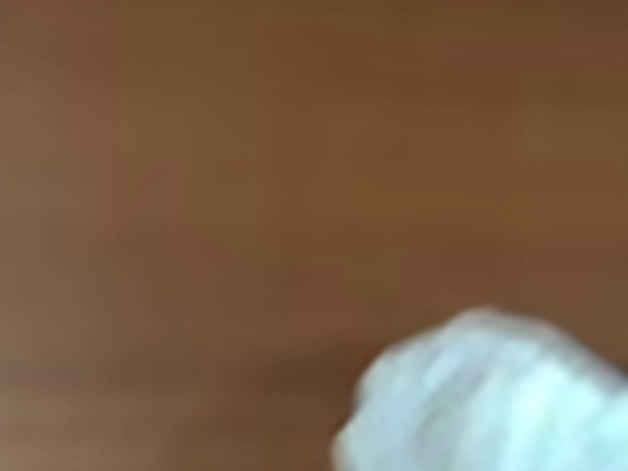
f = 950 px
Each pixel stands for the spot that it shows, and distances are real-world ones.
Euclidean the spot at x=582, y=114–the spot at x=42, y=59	17.6 cm
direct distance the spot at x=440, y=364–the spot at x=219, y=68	11.9 cm
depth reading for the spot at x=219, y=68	30.9 cm
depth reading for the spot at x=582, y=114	31.9 cm
